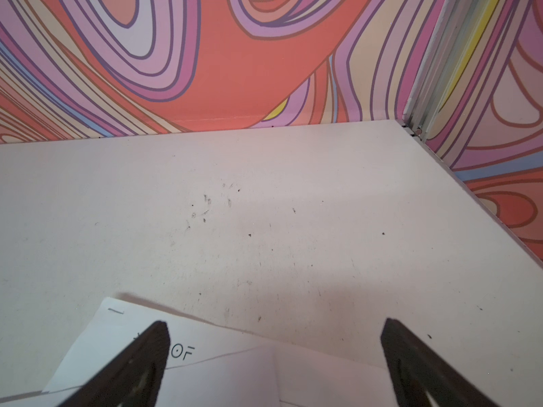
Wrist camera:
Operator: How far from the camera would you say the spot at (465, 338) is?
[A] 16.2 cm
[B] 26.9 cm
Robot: [A] 16.2 cm
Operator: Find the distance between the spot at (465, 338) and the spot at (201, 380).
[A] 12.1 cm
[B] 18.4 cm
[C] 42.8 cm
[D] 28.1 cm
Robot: [B] 18.4 cm
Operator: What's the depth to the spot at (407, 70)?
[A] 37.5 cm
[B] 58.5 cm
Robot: [A] 37.5 cm
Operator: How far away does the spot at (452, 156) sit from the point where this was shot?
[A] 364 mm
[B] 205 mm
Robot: [A] 364 mm
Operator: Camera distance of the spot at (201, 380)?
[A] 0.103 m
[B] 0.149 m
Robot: [B] 0.149 m
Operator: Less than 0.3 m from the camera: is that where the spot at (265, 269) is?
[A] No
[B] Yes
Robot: [B] Yes
